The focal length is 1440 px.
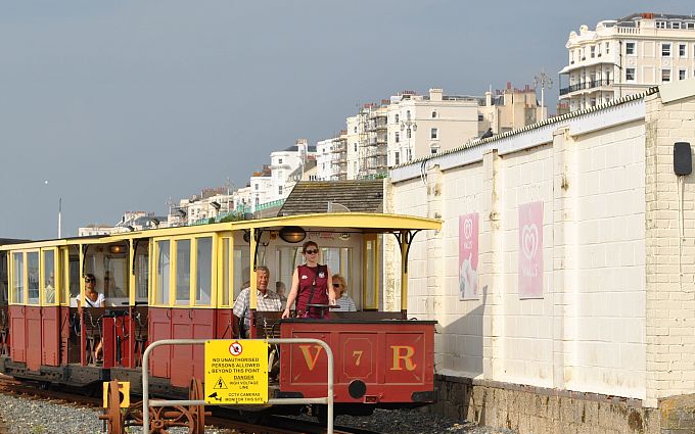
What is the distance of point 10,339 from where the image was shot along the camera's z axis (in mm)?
28048

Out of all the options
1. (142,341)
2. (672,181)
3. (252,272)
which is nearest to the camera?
(672,181)

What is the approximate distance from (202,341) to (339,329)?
16.6 ft

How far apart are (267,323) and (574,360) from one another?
367 cm

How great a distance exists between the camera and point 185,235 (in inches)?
743

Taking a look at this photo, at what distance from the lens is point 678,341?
14.4 metres

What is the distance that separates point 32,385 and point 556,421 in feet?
49.2

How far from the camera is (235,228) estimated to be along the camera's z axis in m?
17.4

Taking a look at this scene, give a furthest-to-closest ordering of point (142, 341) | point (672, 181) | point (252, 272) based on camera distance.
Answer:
point (142, 341)
point (252, 272)
point (672, 181)

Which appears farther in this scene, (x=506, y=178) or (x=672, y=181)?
(x=506, y=178)

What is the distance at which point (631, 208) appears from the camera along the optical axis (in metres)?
15.0

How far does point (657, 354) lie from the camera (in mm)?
14333

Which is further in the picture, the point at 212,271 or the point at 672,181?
the point at 212,271

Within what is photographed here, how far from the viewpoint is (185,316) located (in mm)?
18732

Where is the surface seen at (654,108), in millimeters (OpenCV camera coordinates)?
(3117, -1099, 14560)

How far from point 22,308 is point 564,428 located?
45.0 feet

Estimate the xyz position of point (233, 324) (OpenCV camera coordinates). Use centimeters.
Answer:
(-138, 130, 1743)

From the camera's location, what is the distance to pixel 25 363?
26.6 metres

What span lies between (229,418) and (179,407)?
3955 mm

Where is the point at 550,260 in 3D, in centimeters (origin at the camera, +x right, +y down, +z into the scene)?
(241, 52, 1700)

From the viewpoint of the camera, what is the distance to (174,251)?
19281 mm

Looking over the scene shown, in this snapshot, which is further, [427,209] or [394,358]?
[427,209]

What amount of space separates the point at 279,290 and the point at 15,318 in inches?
441
